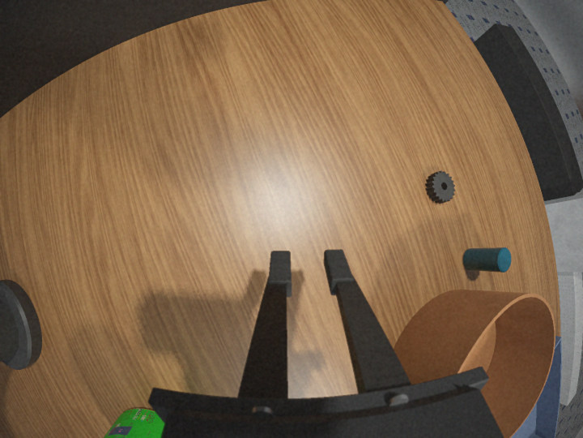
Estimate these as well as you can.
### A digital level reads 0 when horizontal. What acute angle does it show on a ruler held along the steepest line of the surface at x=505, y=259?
0°

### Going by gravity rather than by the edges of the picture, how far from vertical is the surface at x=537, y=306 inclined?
2°

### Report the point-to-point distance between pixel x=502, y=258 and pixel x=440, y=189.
0.09 meters

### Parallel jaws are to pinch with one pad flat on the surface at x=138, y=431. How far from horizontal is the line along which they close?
0°

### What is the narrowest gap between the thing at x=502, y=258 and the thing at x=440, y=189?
0.06 meters

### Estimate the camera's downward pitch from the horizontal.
80°

